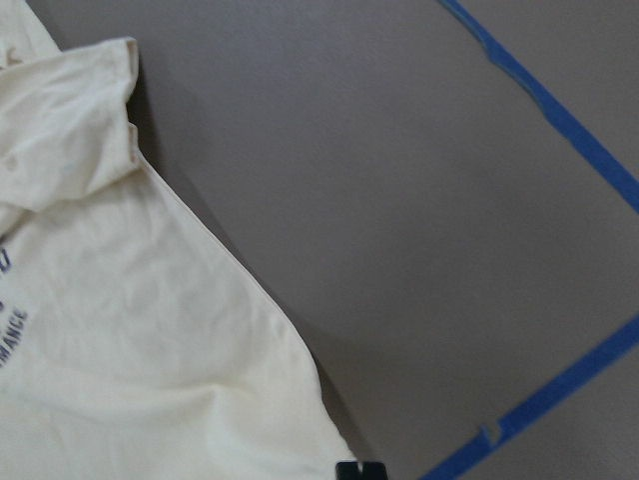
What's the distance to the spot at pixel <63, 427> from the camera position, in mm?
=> 273 mm
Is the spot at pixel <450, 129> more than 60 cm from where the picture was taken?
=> no
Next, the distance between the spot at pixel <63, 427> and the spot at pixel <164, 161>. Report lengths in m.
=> 0.169 m
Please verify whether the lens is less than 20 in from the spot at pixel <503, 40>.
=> yes
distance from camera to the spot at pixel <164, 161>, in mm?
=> 278 mm
